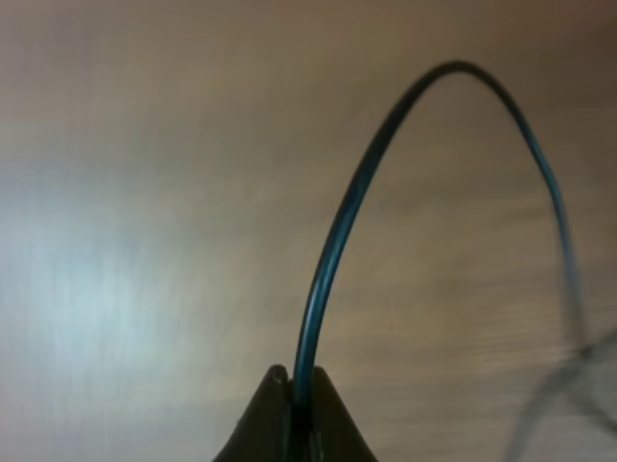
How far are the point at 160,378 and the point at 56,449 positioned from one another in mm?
87

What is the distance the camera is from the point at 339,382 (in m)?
0.260

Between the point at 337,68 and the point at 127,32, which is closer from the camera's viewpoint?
the point at 337,68

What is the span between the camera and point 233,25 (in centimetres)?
31.6

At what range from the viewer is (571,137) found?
0.861 feet

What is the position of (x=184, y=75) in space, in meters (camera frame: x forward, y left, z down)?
(0.316, 0.092, -0.115)

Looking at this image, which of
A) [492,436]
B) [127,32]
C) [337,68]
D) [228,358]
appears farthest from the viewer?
[127,32]

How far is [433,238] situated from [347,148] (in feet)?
0.264

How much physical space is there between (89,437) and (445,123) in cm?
30.9

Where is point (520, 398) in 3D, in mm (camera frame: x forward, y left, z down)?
(243, -118, 94)

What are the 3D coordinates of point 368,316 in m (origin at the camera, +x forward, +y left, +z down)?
(0.264, -0.036, 0.052)

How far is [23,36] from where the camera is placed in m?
0.350

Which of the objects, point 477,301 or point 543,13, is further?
point 543,13

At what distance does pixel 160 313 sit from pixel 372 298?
0.460ft

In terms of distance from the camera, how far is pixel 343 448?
61 millimetres

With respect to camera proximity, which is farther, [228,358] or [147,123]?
[147,123]

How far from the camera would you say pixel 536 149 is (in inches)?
10.42

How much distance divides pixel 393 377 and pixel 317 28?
0.239 meters

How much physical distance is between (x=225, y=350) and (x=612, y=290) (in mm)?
229

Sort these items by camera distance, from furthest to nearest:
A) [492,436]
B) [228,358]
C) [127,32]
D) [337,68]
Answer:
[127,32] > [337,68] > [228,358] > [492,436]

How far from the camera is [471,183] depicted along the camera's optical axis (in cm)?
26.8

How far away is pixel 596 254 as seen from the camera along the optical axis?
24.9cm

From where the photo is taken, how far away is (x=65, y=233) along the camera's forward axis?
1.017ft
